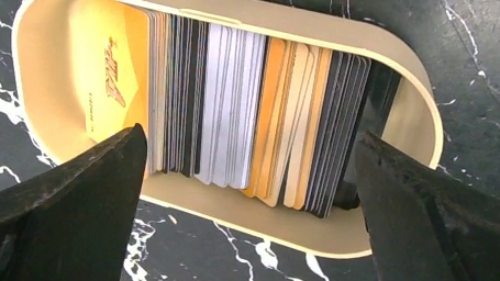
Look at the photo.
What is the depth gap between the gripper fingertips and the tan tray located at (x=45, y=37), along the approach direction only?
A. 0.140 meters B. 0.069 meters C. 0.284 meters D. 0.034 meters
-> B
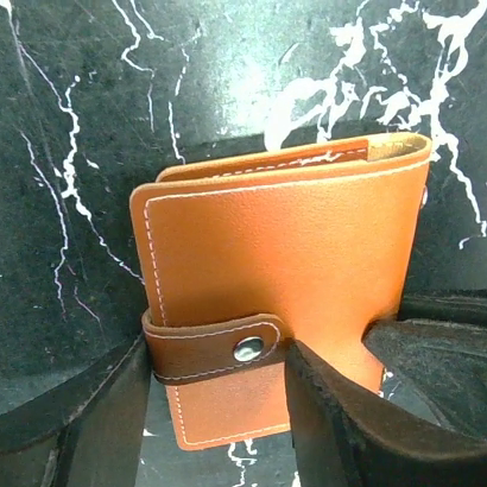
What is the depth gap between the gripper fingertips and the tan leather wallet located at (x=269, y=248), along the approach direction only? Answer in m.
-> 0.005 meters
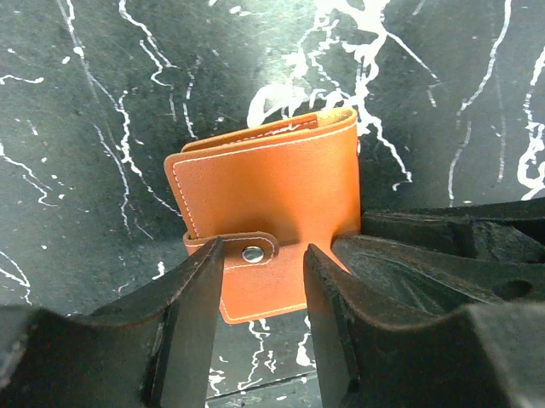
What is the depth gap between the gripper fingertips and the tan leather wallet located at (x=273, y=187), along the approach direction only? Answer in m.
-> 0.012 meters
